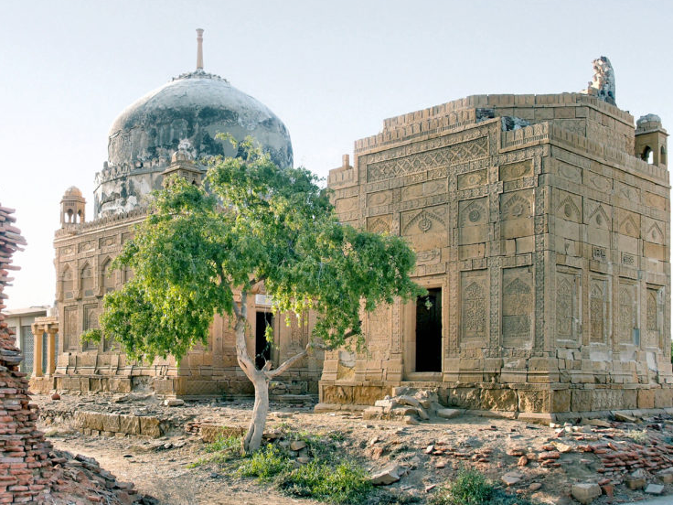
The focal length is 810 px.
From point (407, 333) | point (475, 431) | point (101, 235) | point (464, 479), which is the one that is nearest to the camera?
point (464, 479)

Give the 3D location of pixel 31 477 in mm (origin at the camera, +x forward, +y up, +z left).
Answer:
(7624, -2131, 2895)

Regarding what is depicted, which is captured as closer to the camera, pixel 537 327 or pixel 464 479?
pixel 464 479

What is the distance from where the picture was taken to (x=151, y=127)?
26.1 meters

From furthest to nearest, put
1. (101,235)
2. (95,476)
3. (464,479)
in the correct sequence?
(101,235) → (464,479) → (95,476)

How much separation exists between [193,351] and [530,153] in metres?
10.3

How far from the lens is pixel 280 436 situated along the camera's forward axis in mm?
13217

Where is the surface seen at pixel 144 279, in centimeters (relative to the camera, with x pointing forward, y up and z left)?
(1211, -41, 288)

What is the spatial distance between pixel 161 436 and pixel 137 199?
10.8 metres

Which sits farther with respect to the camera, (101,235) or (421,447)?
(101,235)

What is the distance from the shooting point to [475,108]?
15.1 m

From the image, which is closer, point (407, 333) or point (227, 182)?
point (227, 182)

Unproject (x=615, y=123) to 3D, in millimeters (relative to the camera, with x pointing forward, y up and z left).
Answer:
(16177, 2557, -5557)

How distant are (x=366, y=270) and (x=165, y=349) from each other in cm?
347

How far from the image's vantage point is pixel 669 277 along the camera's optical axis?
16564 millimetres

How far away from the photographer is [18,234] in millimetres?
7998

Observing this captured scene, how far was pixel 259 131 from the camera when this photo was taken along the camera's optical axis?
26.3 meters

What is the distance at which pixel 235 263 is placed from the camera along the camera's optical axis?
12.0m

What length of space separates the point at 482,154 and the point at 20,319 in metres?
22.7

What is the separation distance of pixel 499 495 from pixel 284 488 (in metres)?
3.10

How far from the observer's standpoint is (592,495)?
34.4 feet

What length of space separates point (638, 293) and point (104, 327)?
9.96 metres

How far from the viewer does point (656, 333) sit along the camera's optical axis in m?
16.2
